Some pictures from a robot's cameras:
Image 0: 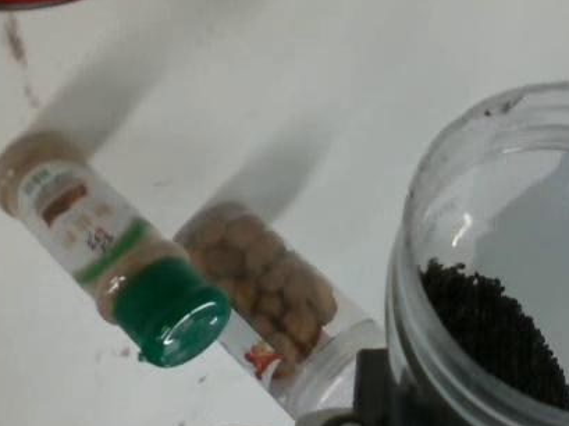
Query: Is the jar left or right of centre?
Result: left
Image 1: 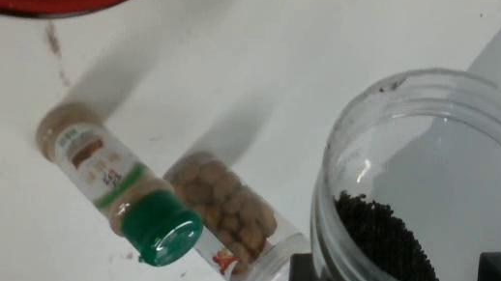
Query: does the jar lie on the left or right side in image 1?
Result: left
